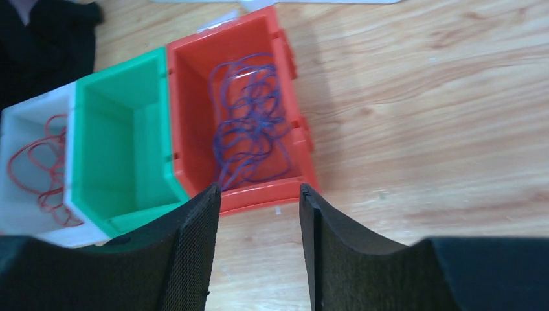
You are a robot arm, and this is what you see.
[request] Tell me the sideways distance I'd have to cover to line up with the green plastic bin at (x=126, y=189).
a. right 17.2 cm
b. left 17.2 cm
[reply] b
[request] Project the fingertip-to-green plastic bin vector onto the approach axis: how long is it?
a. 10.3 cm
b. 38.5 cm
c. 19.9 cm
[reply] a
